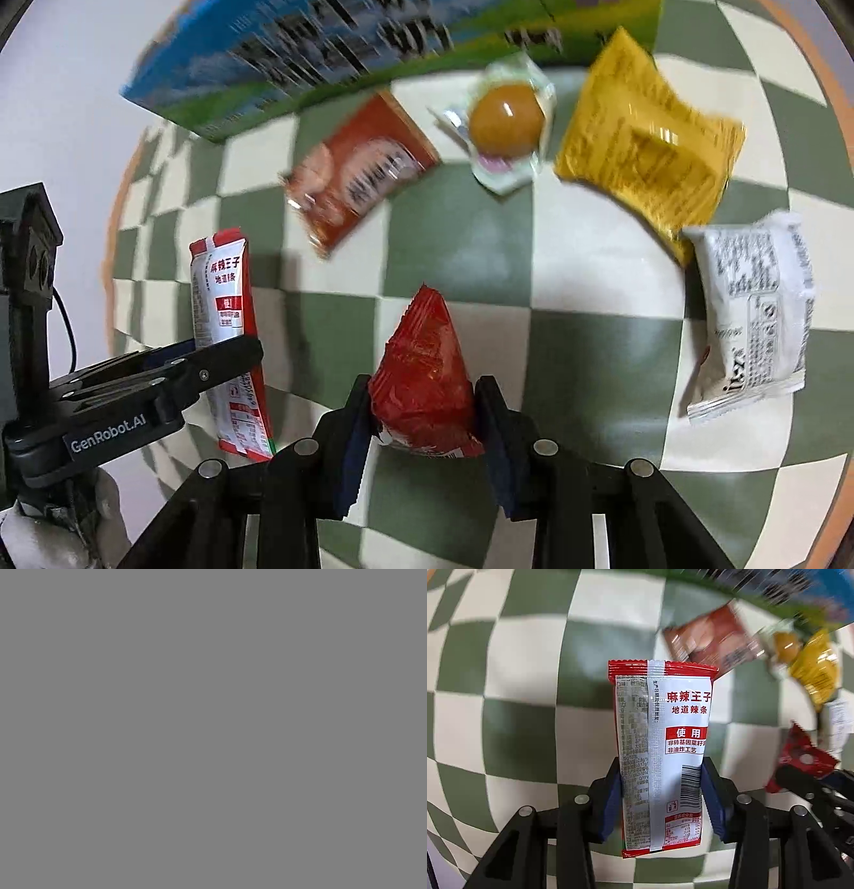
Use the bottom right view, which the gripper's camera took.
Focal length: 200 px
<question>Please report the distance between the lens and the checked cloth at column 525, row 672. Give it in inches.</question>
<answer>6.2in.</answer>
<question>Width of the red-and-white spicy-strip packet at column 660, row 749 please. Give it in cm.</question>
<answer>4.8cm.</answer>
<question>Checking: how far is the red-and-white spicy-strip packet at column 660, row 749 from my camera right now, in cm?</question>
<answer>10.5cm.</answer>
